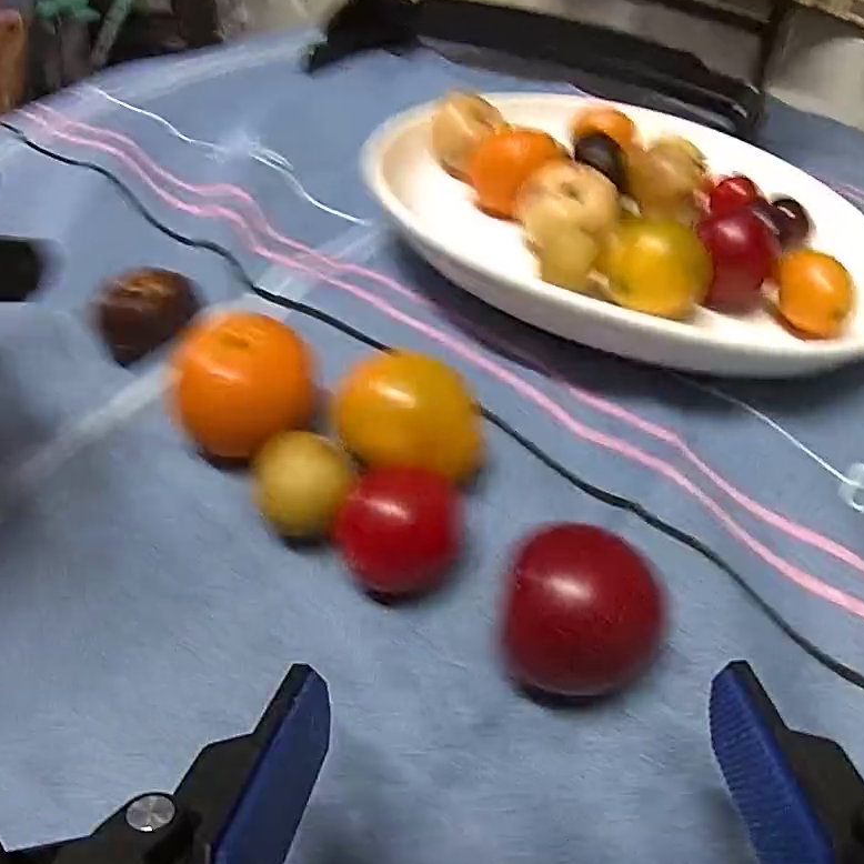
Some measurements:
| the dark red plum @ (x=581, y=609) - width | 4 centimeters |
